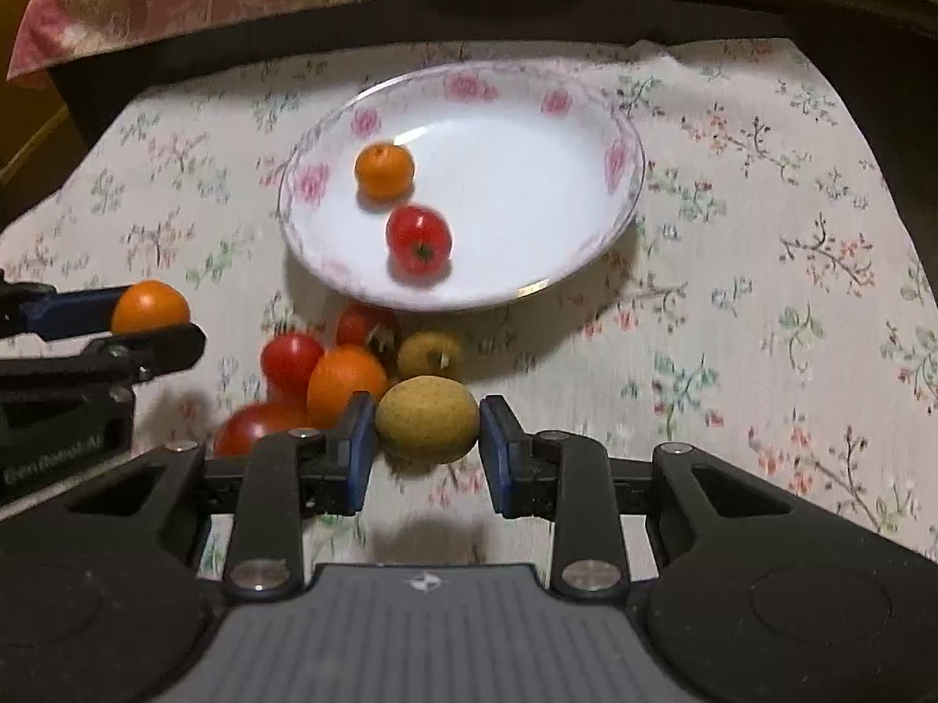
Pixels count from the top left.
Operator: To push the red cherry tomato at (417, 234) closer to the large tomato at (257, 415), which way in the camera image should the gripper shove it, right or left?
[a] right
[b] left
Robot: [b]
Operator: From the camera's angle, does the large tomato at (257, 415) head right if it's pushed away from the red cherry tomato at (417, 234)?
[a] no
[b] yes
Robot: [a]
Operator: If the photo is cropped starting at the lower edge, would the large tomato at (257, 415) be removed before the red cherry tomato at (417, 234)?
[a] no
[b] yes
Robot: [b]
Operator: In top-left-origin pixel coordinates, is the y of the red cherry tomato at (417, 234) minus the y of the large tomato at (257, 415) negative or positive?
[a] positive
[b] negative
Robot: [b]
